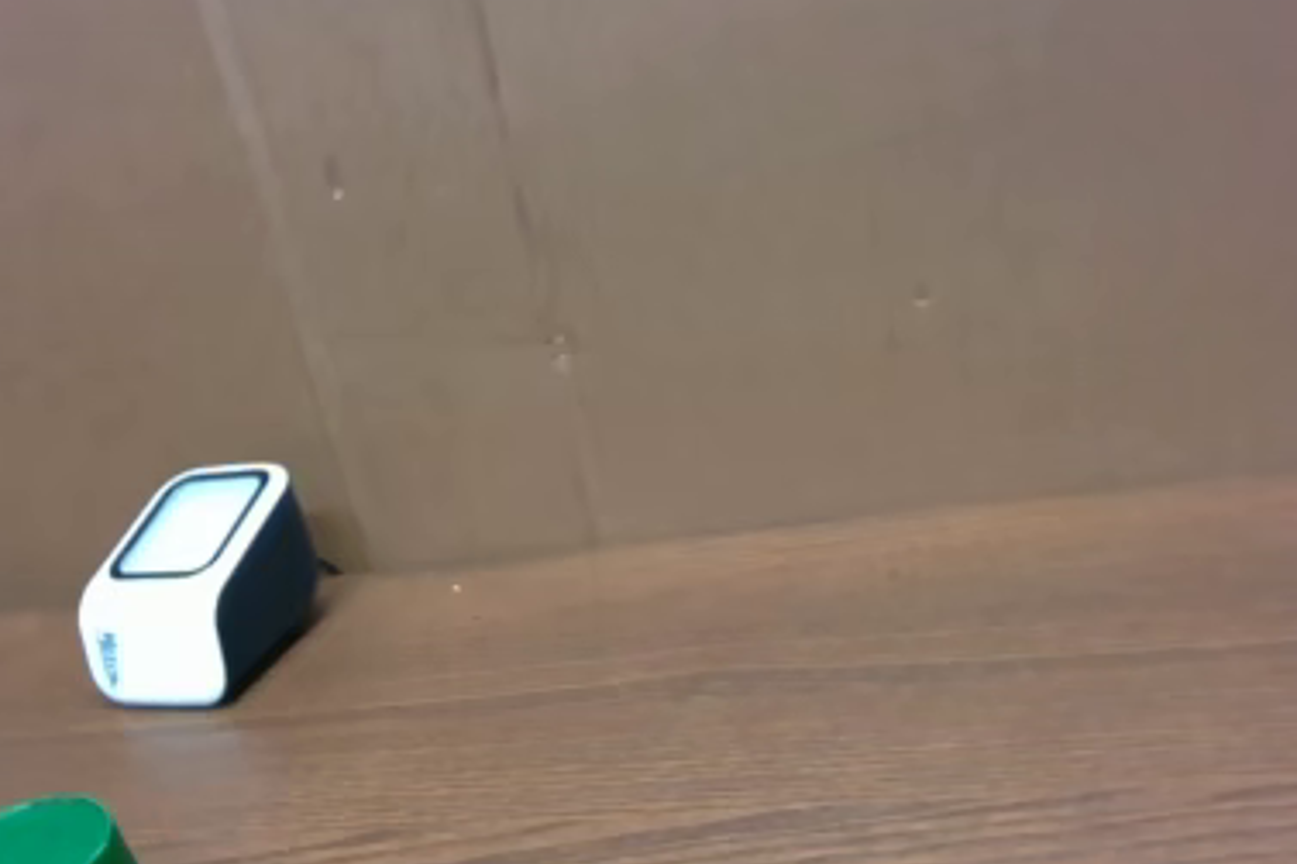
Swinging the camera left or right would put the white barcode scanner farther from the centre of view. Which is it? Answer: Right
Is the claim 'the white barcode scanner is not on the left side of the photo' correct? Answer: No
